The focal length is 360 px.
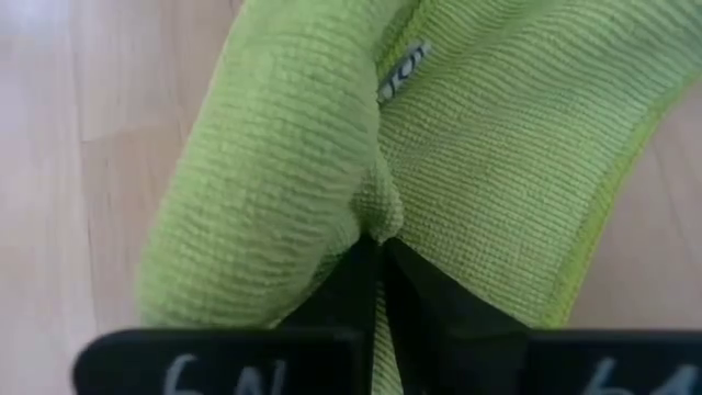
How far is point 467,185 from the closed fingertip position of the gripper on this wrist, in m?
0.04

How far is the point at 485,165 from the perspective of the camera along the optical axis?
0.11 m

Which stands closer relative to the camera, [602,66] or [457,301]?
[457,301]

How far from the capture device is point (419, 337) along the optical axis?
0.07m

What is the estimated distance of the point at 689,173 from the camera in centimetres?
10.5

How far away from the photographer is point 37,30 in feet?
0.47

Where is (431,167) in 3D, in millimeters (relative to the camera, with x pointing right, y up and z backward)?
(26, 10, -115)

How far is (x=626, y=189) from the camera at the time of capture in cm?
10.8

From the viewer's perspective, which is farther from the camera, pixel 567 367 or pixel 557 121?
pixel 557 121

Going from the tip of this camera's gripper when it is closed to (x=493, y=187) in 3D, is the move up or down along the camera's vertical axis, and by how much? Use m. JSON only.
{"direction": "up", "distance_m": 0.022}

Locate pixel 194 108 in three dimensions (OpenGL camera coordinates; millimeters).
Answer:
(-58, 34, -130)

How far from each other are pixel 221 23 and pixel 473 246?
0.393 feet

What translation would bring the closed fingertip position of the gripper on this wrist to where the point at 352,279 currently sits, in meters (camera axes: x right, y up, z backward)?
(-0.010, 0.002, 0.034)

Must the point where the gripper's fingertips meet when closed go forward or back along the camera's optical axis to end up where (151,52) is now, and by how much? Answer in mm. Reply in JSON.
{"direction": "forward", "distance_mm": 26}

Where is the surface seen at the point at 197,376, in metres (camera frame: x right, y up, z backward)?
(-0.016, -0.018, -0.036)

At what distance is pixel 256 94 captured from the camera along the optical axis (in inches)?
3.21

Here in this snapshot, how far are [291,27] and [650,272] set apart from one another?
0.12 meters

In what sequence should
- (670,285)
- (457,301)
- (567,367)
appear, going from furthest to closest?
1. (670,285)
2. (457,301)
3. (567,367)

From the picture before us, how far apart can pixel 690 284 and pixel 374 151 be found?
0.325ft

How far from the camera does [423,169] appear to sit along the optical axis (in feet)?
0.38

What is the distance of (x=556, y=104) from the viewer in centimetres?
11.3

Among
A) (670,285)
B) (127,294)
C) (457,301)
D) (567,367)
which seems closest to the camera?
(567,367)

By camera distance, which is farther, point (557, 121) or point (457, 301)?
point (557, 121)

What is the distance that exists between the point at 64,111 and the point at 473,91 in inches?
6.10

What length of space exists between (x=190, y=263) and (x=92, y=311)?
0.271 ft

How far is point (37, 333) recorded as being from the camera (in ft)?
0.43

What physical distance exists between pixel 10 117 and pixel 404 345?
0.18 metres
